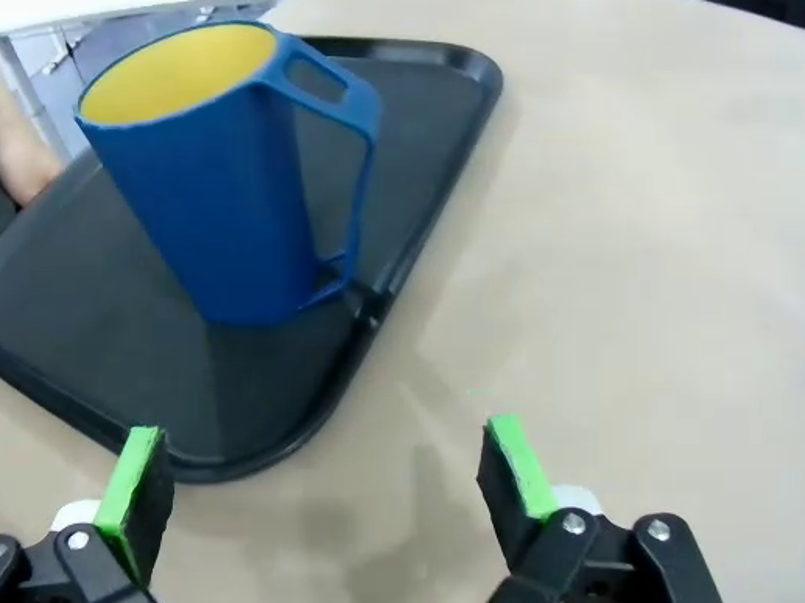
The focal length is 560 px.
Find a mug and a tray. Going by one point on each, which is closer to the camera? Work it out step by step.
Mug: pixel (237, 179), depth ~ 18.9 cm
Tray: pixel (64, 324), depth ~ 28.0 cm
Depths: 18.9 < 28.0
Answer: mug
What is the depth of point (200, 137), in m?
0.171
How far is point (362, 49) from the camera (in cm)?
41.2
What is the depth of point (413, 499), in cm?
19.3
